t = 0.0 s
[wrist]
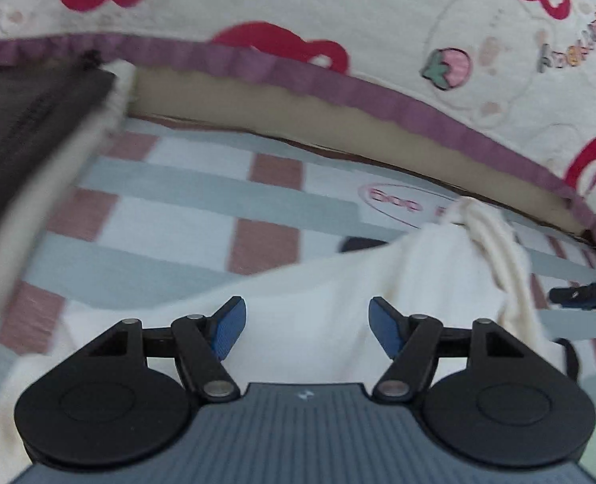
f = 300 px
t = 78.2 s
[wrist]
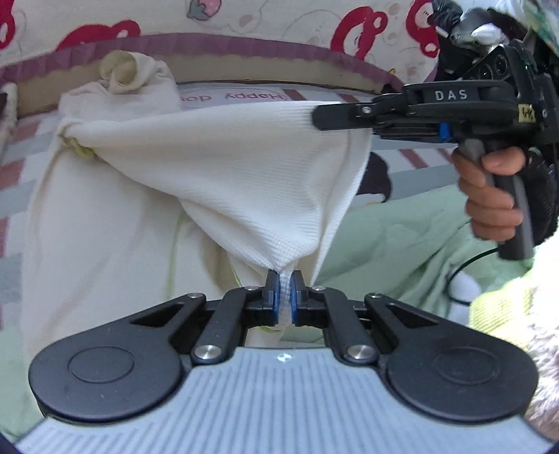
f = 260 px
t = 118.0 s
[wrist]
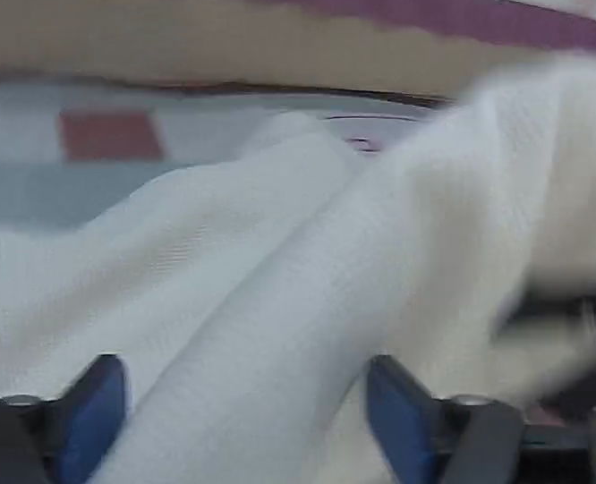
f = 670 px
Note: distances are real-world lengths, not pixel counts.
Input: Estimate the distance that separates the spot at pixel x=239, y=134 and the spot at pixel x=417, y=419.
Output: 15.4 inches
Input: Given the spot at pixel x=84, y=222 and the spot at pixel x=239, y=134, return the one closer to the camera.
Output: The spot at pixel x=84, y=222
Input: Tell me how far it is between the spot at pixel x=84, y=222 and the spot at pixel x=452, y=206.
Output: 9.4 inches
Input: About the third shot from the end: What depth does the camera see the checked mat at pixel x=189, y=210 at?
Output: 11.5 inches
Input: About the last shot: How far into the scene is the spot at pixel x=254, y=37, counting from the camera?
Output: 20.4 inches
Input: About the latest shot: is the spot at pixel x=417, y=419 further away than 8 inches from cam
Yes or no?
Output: No
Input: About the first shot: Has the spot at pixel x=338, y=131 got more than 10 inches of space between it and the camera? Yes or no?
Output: Yes
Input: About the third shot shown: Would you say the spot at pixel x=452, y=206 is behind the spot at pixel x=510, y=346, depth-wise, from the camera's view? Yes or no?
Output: No
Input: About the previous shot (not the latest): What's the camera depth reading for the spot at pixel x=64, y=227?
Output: 9.0 inches
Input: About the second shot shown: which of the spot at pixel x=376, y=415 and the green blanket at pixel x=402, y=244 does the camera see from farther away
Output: The green blanket at pixel x=402, y=244
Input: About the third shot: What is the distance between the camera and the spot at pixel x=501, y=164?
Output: 7.6 inches
